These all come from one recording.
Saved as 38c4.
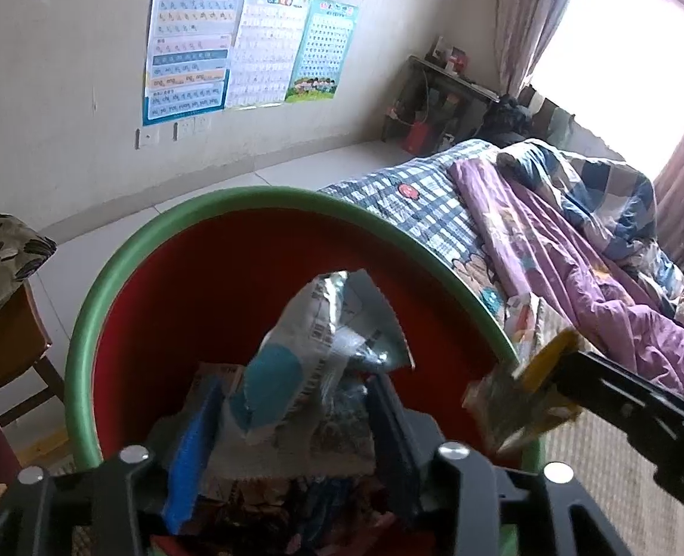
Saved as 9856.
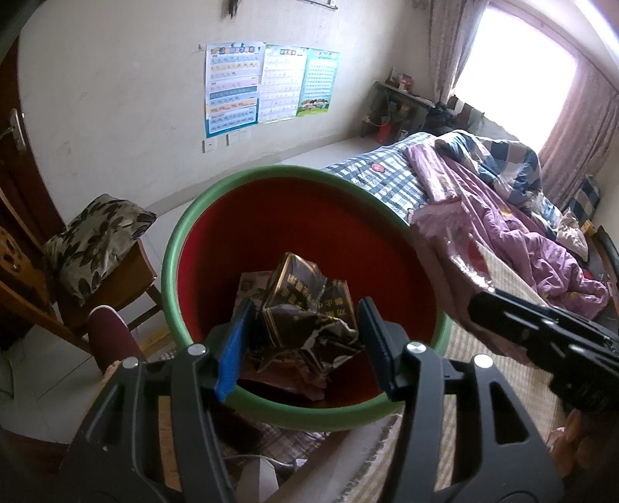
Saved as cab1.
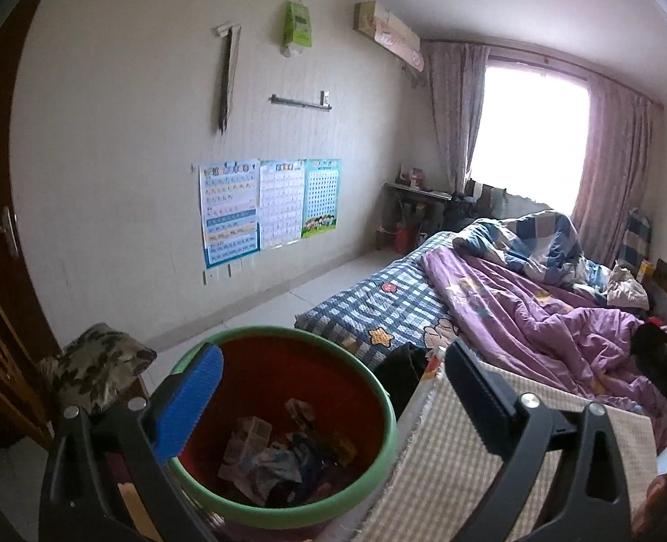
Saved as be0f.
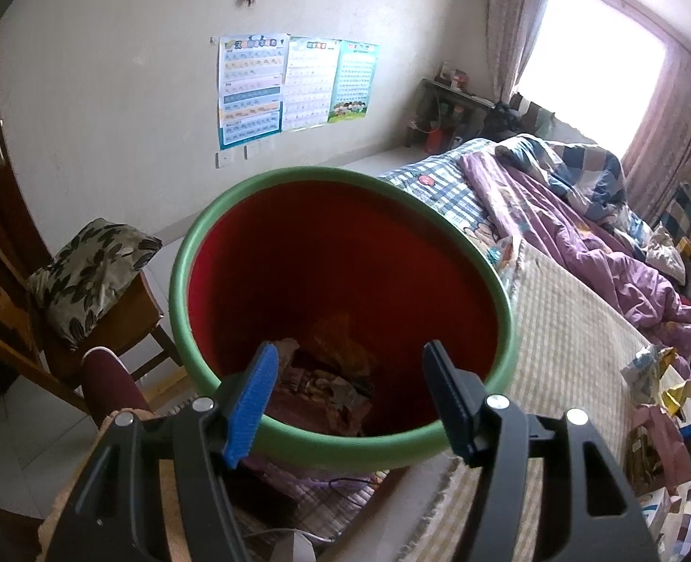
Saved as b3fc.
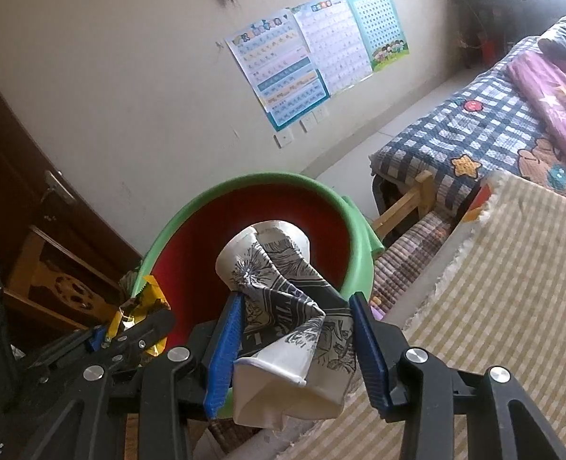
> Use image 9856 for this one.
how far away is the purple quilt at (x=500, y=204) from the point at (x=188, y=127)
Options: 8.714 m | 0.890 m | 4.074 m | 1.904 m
1.904 m
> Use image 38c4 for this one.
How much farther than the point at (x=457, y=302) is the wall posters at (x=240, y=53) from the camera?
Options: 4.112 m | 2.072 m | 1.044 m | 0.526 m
1.044 m
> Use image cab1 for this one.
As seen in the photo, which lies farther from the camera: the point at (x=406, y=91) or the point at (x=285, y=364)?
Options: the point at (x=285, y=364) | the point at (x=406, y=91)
the point at (x=406, y=91)
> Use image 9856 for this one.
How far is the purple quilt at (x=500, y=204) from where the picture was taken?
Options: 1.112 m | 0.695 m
1.112 m
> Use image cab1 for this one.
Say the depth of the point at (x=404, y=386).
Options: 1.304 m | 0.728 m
0.728 m
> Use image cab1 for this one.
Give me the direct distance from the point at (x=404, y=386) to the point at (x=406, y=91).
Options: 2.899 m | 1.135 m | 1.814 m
2.899 m
